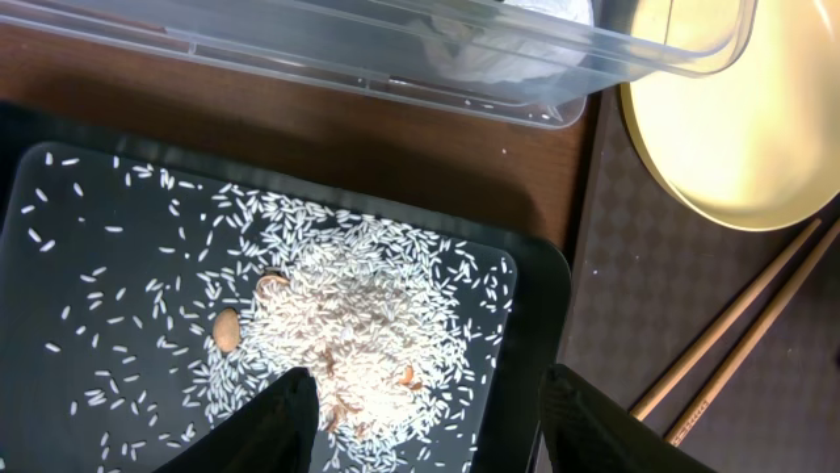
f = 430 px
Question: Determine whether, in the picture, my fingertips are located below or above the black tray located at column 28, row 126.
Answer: Below.

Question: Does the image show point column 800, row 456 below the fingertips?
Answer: Yes.

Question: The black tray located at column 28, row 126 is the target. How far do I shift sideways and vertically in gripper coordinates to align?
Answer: Left: 6.4 in, up: 1.4 in.

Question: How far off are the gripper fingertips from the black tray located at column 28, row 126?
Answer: Approx. 7.8 in.

